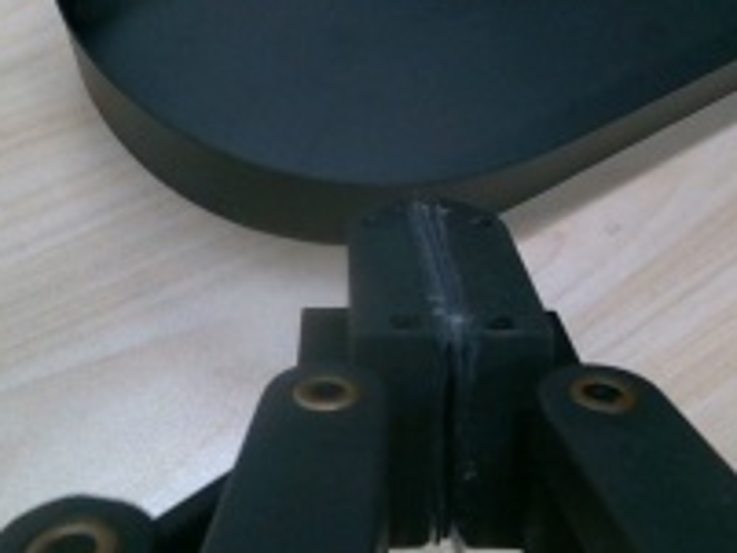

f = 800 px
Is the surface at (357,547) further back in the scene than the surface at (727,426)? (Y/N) N
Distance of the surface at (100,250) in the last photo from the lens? 18.2 cm
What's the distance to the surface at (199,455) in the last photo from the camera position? 16.7 cm
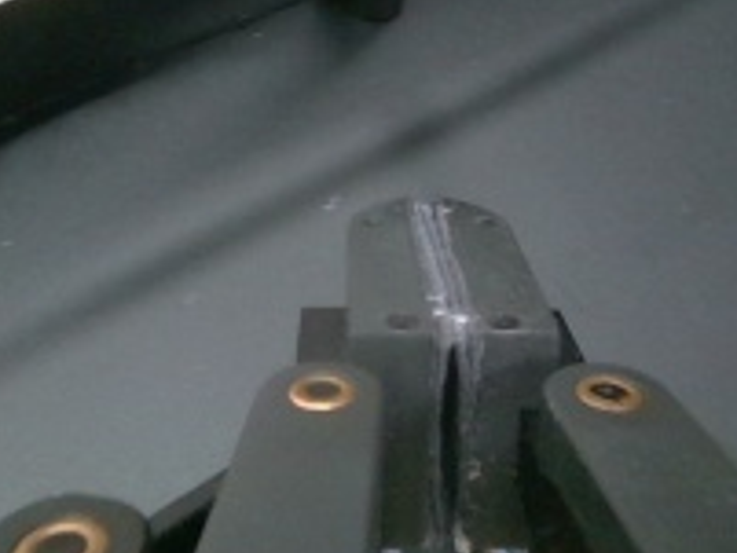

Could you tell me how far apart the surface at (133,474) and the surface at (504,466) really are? 7.4 cm
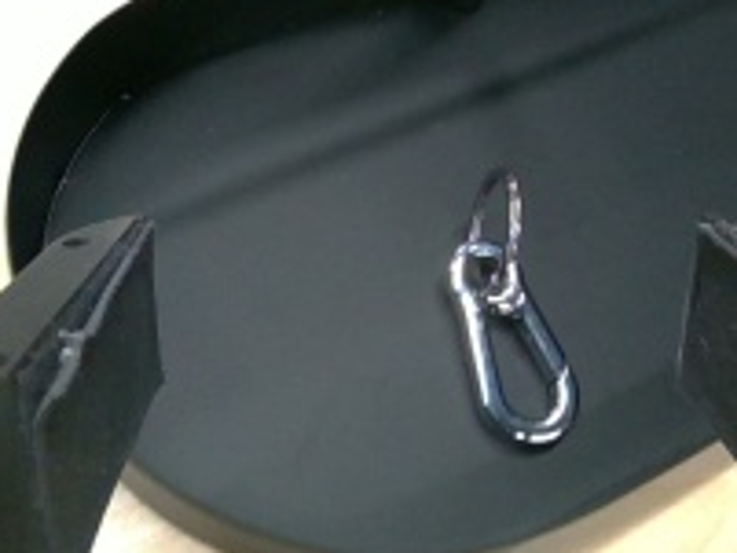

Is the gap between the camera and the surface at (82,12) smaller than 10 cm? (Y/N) N
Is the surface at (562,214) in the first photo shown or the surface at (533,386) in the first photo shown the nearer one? The surface at (533,386) in the first photo shown
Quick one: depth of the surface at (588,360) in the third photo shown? 19.1 cm
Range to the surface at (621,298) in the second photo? 15.2 cm
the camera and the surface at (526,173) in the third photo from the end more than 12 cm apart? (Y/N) Y
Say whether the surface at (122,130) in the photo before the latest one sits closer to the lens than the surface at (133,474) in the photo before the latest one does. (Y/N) N
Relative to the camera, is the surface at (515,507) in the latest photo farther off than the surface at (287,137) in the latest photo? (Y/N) N
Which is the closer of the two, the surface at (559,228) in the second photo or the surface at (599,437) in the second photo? The surface at (599,437) in the second photo
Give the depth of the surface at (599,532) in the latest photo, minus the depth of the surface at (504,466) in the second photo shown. 9.2 cm
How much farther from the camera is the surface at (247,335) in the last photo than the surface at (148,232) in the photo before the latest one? 2.8 cm
